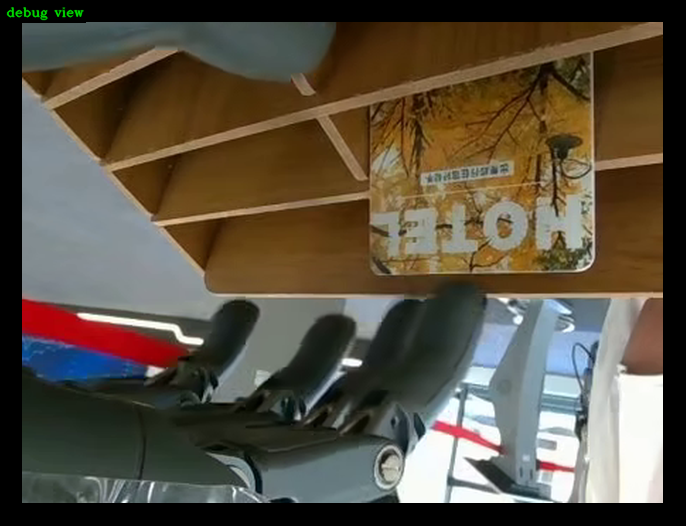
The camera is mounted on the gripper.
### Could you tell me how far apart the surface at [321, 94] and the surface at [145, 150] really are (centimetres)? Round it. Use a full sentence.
A string stretched from the surface at [321, 94] to the surface at [145, 150] would measure 7 cm.

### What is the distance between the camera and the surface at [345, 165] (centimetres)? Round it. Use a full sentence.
From the lens, the surface at [345, 165] is about 18 cm away.

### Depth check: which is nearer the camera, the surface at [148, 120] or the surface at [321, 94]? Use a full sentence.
The surface at [148, 120] and the surface at [321, 94] differ in depth, and the closer of them is the surface at [321, 94].

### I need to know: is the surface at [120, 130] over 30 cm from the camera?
no

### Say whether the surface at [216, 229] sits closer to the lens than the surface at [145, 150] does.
no

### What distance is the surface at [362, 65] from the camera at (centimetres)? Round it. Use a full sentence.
The camera depth at the surface at [362, 65] is 15 cm.

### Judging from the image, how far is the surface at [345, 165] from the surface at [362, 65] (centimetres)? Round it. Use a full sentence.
The surface at [345, 165] and the surface at [362, 65] sit about 4 cm from each other.

